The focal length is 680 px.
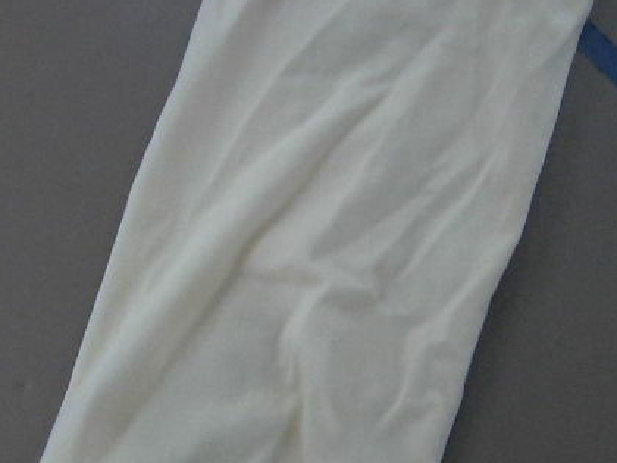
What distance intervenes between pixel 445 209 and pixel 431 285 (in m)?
0.02

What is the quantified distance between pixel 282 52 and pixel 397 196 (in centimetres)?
5.7

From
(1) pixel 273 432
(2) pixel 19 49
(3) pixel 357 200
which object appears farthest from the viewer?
(2) pixel 19 49

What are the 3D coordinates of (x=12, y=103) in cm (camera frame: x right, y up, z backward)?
(-9.2, 4.0, -20.9)

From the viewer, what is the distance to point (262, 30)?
0.697 ft

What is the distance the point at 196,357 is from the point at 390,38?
113 mm

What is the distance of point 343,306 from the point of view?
0.603ft

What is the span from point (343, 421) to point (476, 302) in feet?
0.16

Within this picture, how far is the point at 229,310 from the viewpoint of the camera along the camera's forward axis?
0.607ft

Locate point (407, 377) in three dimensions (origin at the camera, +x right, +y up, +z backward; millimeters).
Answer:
(26, -38, -180)

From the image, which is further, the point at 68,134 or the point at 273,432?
the point at 68,134

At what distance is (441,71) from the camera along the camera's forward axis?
211 millimetres

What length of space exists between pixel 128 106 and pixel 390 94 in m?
0.08

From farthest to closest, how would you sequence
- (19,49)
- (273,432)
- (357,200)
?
(19,49), (357,200), (273,432)

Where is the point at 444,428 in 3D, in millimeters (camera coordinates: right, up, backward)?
(35, -51, -176)

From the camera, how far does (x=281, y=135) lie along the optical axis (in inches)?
7.93

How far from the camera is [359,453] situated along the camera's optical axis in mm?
172

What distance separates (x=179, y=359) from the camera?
7.10 inches

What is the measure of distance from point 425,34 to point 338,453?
0.419 ft

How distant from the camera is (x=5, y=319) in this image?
19.1cm

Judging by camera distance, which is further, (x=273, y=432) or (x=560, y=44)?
(x=560, y=44)

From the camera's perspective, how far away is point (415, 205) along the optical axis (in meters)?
0.20
